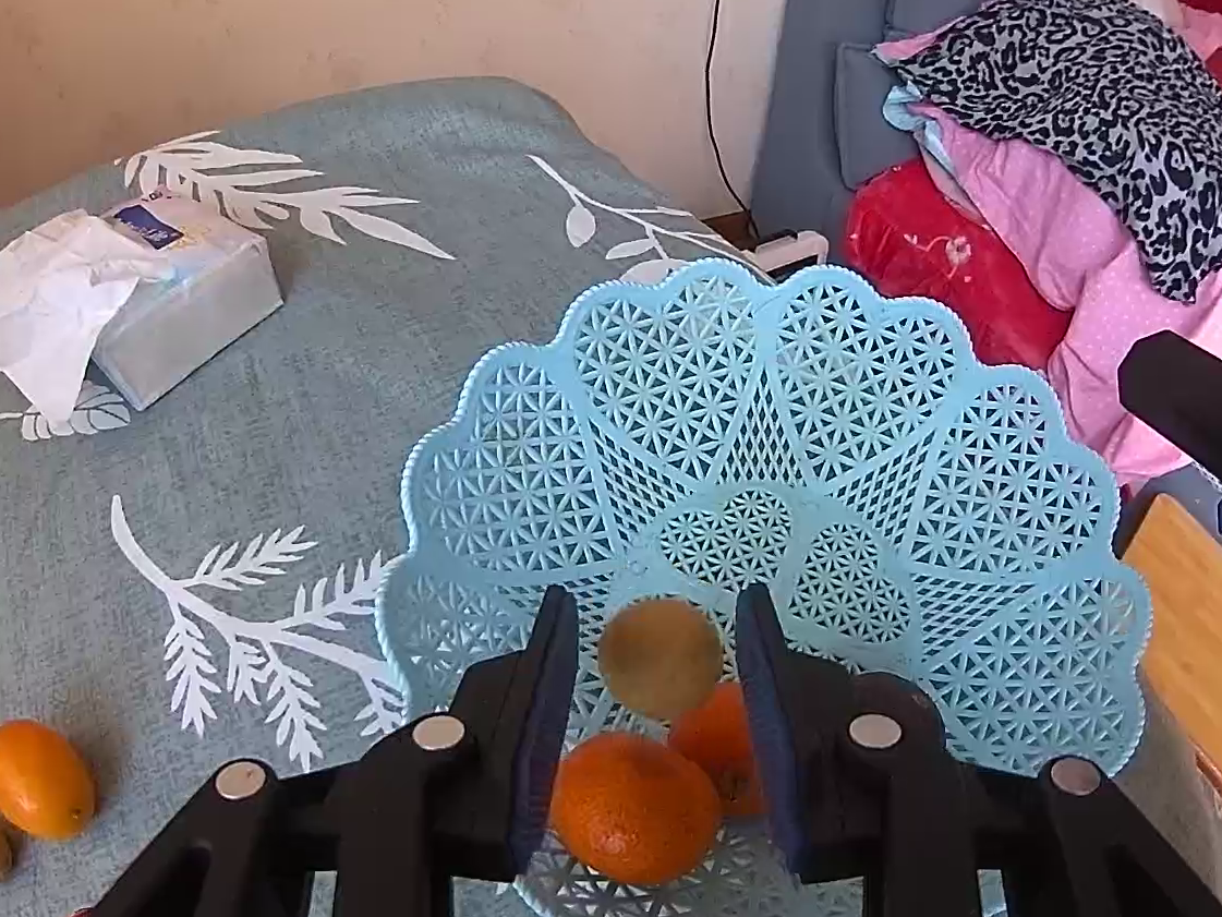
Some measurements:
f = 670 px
In an unaltered print of this photo, which half, right or left, should you tell a friend to check for the part of the basket at <882, 413>?

right

Suppose a toy car drives from the basket at <882, 413> straight to the photo's right side. Does it have to cross the middle of the photo?

no

